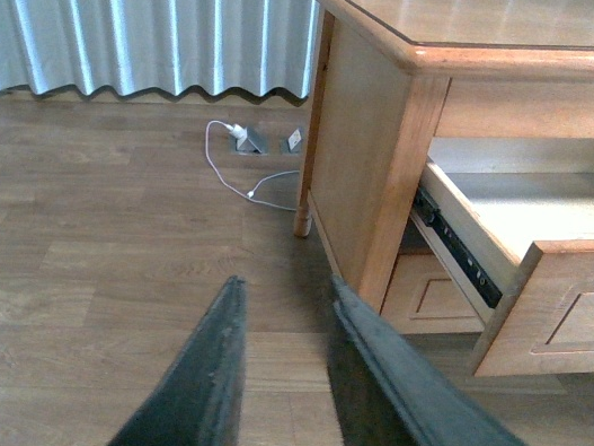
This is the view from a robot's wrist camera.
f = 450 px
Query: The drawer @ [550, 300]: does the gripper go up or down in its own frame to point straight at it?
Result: down
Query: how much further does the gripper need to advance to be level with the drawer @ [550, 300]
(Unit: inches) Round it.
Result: around 7 inches
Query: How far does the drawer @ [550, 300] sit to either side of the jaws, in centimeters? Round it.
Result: right by 23 centimeters
